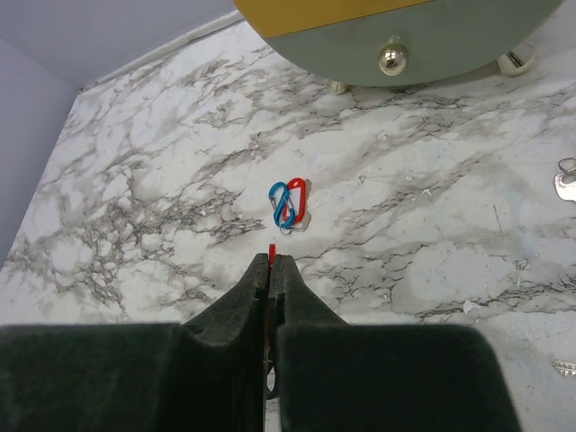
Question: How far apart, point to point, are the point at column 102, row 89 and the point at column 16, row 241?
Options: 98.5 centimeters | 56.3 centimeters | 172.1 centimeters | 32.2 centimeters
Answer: 32.2 centimeters

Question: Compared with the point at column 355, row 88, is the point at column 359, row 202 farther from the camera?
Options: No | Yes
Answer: No

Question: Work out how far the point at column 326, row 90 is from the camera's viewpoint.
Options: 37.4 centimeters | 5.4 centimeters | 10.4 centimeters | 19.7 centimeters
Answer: 37.4 centimeters

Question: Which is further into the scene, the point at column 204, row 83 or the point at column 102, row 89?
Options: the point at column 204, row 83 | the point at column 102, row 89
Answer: the point at column 102, row 89

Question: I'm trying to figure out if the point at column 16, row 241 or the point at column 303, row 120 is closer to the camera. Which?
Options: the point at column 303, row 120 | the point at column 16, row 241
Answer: the point at column 303, row 120

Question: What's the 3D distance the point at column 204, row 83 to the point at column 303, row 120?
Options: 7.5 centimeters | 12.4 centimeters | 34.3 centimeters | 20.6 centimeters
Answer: 20.6 centimeters

